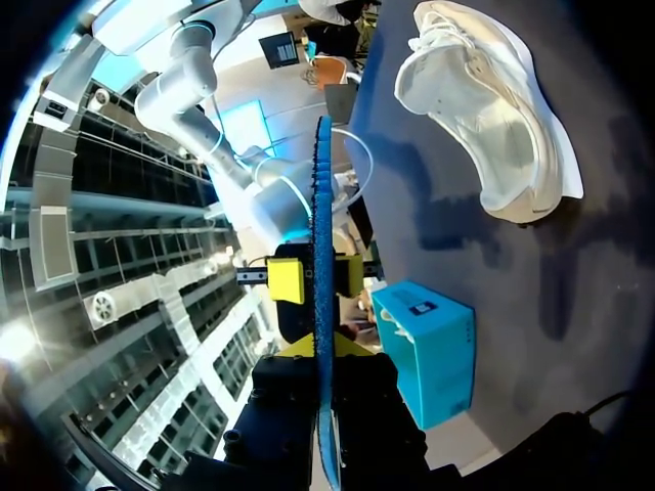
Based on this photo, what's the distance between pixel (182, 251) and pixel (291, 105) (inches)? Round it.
222 in
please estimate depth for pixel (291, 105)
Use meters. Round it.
1.94 m
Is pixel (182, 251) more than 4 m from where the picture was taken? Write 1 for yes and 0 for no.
1
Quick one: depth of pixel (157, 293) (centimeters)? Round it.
393 cm
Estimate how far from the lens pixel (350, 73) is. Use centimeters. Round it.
121 cm
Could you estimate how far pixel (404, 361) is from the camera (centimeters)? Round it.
68 cm
